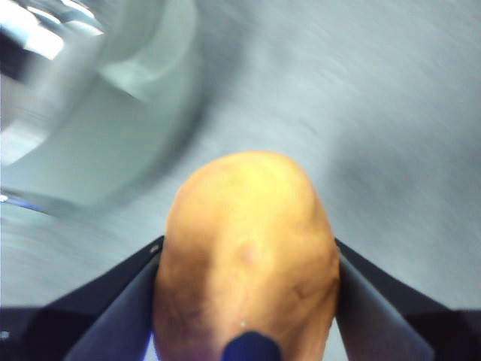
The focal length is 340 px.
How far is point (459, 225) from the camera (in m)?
0.255
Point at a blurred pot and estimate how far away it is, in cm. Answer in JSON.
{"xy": [113, 135], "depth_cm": 22.4}
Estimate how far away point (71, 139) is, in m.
0.201
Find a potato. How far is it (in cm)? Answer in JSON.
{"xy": [248, 241], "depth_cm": 8.7}
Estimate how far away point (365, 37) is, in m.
0.298
